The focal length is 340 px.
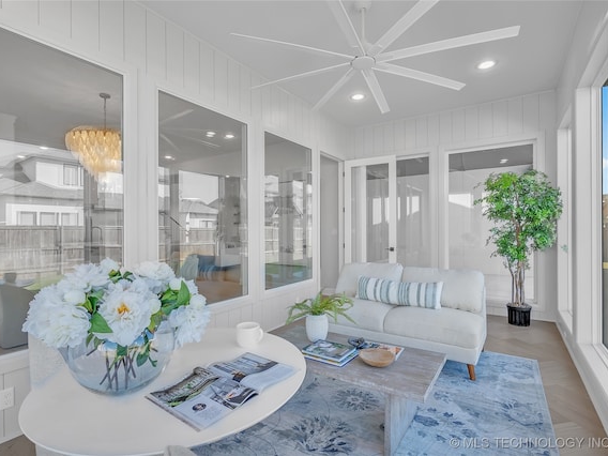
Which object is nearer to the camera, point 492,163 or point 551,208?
point 551,208

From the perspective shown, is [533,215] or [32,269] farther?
[533,215]

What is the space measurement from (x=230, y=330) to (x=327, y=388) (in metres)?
1.09

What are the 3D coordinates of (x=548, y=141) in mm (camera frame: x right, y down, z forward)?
(3103, -1094, 4296)

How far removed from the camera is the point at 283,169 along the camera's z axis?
4.30 m

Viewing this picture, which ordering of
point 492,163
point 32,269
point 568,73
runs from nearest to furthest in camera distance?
point 32,269, point 568,73, point 492,163

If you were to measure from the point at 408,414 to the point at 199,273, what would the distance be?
2.11m

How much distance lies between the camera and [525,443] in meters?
1.88

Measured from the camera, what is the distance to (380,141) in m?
5.48

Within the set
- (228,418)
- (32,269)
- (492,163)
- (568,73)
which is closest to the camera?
(228,418)

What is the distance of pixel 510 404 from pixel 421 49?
2.42 m

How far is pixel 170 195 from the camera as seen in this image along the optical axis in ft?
9.55

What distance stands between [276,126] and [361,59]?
193 centimetres

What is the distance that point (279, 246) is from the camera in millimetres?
4265

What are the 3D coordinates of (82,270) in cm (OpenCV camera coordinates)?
(-67, 13, 102)

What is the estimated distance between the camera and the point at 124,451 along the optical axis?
84 centimetres

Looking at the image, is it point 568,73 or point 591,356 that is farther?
point 568,73

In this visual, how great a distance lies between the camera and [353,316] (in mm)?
3074

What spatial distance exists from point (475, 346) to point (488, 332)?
5.10ft

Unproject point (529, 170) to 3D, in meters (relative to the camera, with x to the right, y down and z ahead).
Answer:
(2.88, -0.73, 4.33)

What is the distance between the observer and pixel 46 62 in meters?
2.15

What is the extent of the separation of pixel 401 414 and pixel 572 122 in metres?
3.09

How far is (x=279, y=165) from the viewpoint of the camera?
13.9 feet
